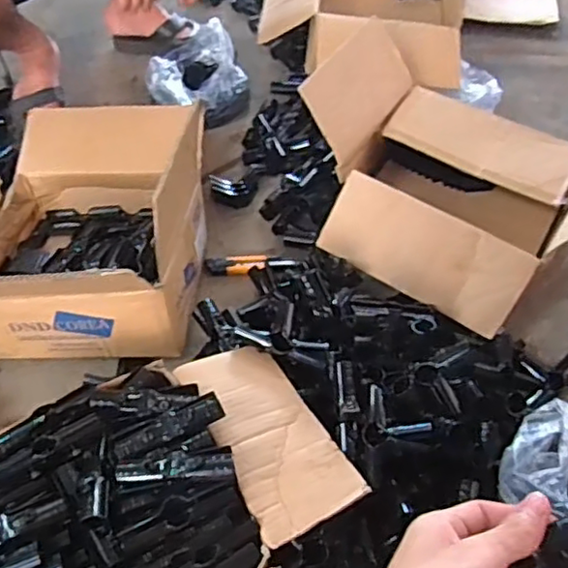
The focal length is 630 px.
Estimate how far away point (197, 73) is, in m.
1.206
